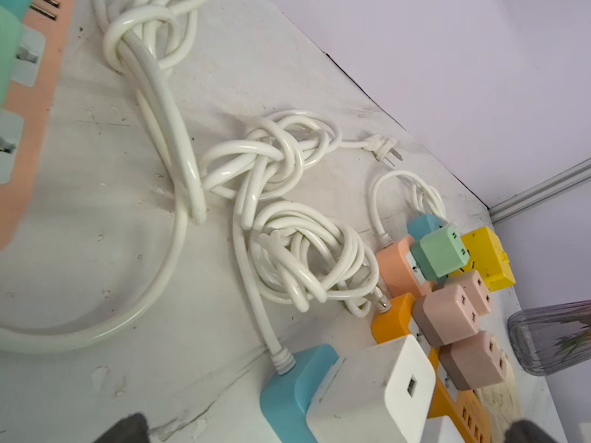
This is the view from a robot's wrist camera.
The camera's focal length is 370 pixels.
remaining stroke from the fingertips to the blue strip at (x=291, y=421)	3.2in
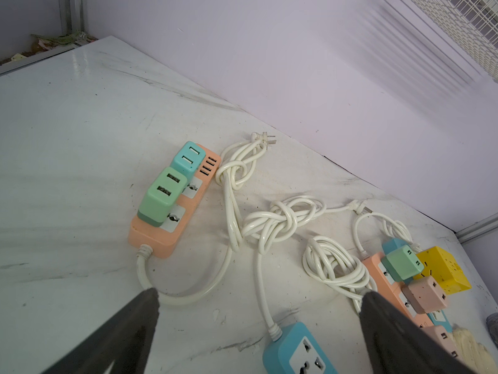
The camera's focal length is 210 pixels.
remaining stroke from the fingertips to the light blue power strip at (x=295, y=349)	2.3in
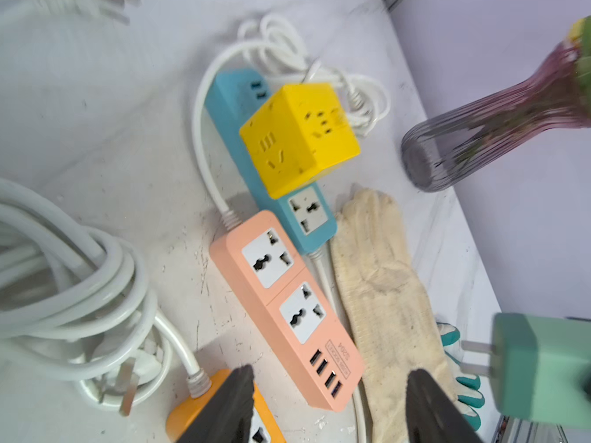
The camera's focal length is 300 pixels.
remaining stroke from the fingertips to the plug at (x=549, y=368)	1.0in
